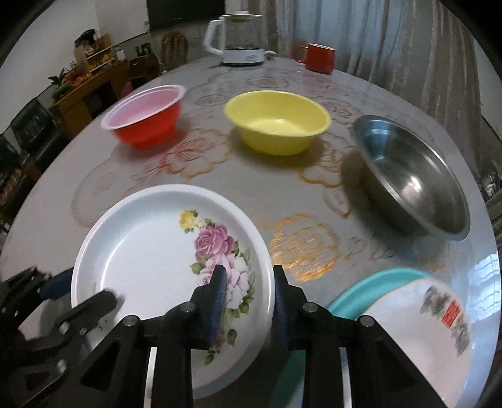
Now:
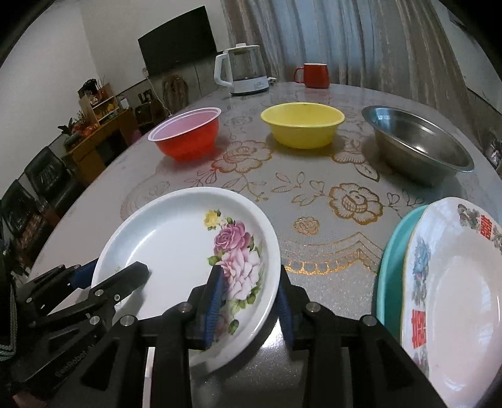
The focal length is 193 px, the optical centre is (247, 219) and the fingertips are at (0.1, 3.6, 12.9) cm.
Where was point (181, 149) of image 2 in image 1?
[134, 137]
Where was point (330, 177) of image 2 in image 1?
[286, 202]
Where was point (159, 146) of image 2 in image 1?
[111, 132]
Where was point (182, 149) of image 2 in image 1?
[135, 137]
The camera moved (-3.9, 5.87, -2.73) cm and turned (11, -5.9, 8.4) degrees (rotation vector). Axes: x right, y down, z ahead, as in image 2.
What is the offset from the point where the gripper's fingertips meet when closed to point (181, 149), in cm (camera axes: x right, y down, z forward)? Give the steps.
In image 1: (134, 137)
Lens distortion: too large to triangulate
Estimated depth ≈ 23.0 cm
Right of the camera ≈ -8.6 cm
Down from the camera ≈ -9.1 cm
From the fingertips = (right, down, depth) − fingertips = (-8.6, -9.1, 23.0) − (0.1, 3.6, 12.9) = (-8.7, -12.7, 10.1) cm
Between the fingers? no
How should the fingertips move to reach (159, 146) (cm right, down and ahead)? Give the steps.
In image 1: (111, 132)
Lens distortion: too large to triangulate
Estimated depth ≈ 23.4 cm
Right of the camera ≈ -12.3 cm
Down from the camera ≈ -10.2 cm
From the fingertips = (right, down, depth) − fingertips = (-12.3, -10.2, 23.4) − (0.1, 3.6, 12.9) = (-12.4, -13.8, 10.5) cm
Between the fingers? no
